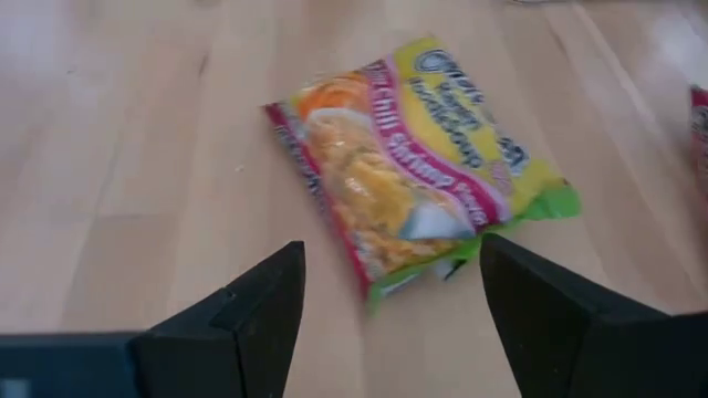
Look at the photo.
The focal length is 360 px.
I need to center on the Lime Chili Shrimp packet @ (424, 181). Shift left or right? right
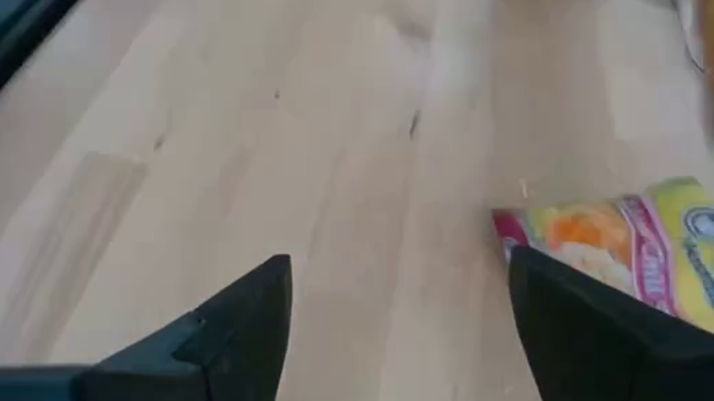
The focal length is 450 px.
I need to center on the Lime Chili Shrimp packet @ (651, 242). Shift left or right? right
